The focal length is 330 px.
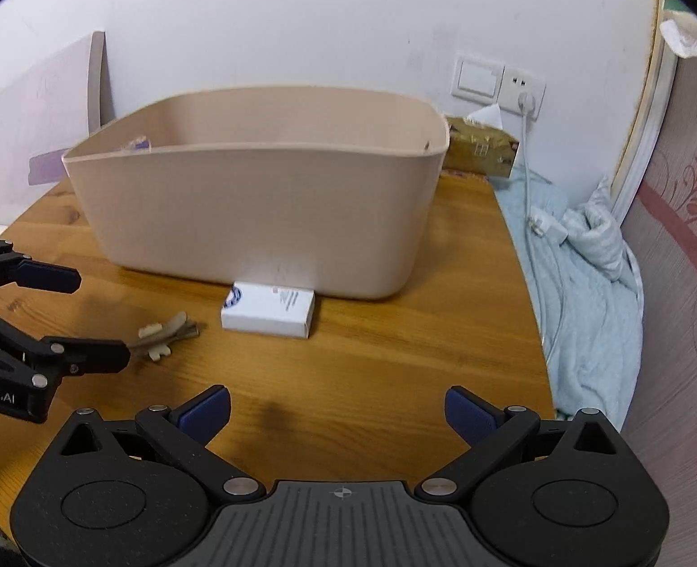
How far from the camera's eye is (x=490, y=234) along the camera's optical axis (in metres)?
0.336

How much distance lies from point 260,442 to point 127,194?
18.0 centimetres

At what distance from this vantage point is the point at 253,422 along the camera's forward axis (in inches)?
6.82

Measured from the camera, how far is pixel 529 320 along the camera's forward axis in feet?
0.808

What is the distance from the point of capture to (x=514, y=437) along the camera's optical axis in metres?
0.071

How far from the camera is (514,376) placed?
20.6 cm

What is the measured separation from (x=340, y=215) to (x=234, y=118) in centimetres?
24.7

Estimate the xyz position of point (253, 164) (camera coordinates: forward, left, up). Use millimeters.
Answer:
(163, 49, 63)

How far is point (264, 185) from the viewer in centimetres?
17.3

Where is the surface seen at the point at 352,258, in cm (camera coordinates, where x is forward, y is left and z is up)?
(21.1, -0.3, 1.6)

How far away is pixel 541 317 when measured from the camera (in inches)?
13.84

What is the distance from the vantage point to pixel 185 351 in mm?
204

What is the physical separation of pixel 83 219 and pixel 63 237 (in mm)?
39

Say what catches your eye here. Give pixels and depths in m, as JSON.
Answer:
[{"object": "brown box", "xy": [480, 147], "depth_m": 0.427}, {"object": "light blue blanket", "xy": [583, 282], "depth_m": 0.405}, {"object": "wall socket", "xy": [521, 87], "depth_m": 0.482}]

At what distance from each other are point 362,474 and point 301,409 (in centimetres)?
5.2

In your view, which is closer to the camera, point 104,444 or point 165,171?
point 104,444

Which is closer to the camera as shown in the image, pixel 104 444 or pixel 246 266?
pixel 104 444

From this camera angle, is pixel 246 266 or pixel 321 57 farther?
pixel 321 57
